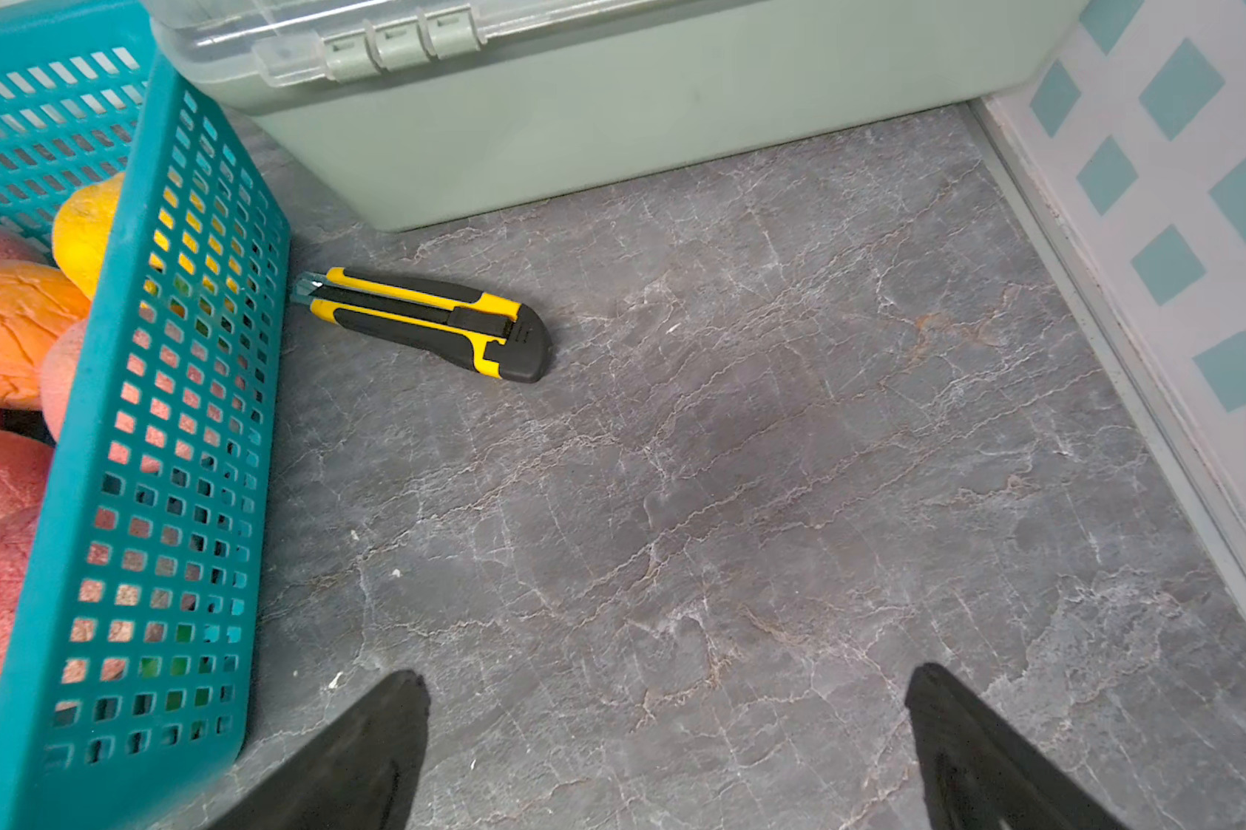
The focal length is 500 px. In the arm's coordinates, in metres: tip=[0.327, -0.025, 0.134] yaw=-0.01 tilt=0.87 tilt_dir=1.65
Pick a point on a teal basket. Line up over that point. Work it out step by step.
Teal basket: at (116, 722)
Spot straight below the gripper: (694, 682)
Error right in the picture ~ -0.180 m
Error up in the picture ~ -0.011 m
Picture right, in the arm's axes = (cos(yaw), sin(yaw)) = (cos(-0.01), sin(-0.01)) = (1.000, -0.010)
Picture up, in the arm's axes = (-sin(yaw), cos(yaw)) = (0.010, 1.000)
Move = error right * picture right + error up * picture up = -0.180 * (1.000, -0.010) + (-0.011) * (0.010, 1.000) = (-0.180, -0.009) m
New position = tip + move = (0.327, -0.025) + (-0.180, -0.009) = (0.147, -0.034) m
Distance to move = sqrt((-0.180)**2 + (-0.009)**2) = 0.180 m
Lined up before moving (within 0.02 m)? 0.180 >= 0.02, so no
